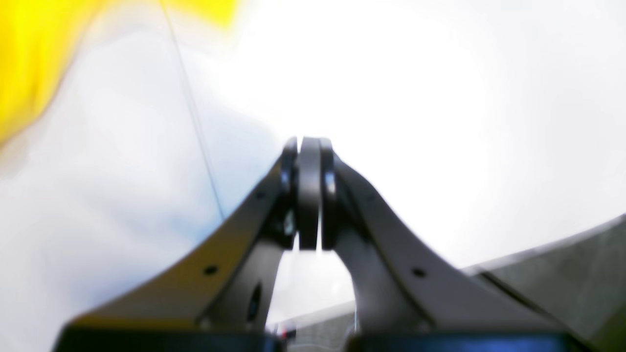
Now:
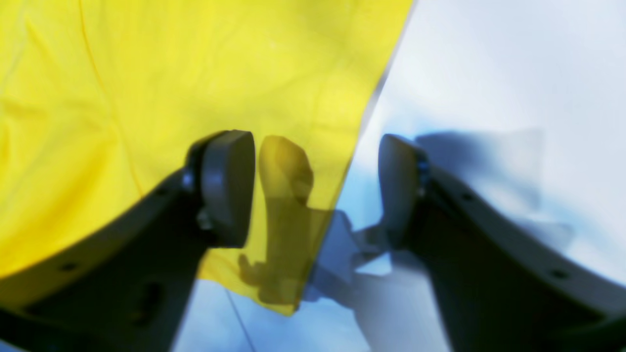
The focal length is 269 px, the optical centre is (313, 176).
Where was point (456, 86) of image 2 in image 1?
out of view
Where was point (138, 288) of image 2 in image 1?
on the gripper
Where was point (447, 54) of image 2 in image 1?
out of view
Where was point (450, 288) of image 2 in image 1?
on the gripper
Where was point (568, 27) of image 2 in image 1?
out of view
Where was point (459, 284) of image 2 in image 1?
on the gripper
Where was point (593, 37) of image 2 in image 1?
out of view
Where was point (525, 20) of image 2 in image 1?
out of view
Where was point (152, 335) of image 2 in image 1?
on the gripper
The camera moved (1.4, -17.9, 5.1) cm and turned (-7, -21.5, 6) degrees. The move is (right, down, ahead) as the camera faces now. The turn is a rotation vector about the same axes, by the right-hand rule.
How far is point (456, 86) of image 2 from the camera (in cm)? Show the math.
Same point in image 1: out of view, so can't triangulate
Depth: about 9.8 cm
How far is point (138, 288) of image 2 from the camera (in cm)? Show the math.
Same point in image 1: it moves with the camera, so can't triangulate
Depth: about 6.2 cm
